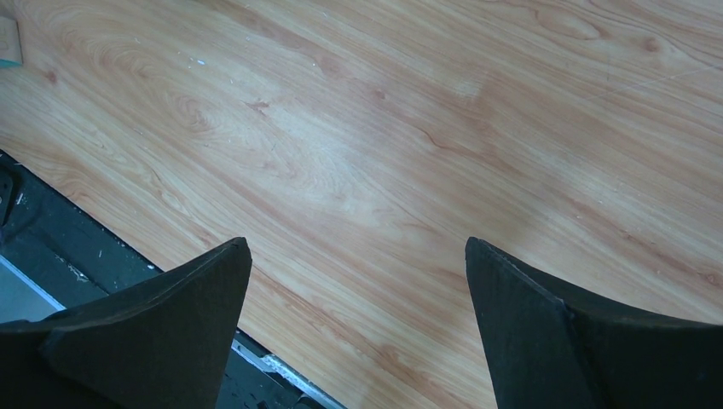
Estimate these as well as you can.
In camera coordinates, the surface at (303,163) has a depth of 12.6 inches.
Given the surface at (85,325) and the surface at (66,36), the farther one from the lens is the surface at (66,36).
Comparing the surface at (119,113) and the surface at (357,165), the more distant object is the surface at (119,113).
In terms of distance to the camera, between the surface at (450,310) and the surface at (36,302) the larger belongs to the surface at (36,302).
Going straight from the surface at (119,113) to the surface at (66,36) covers 4.2 inches.
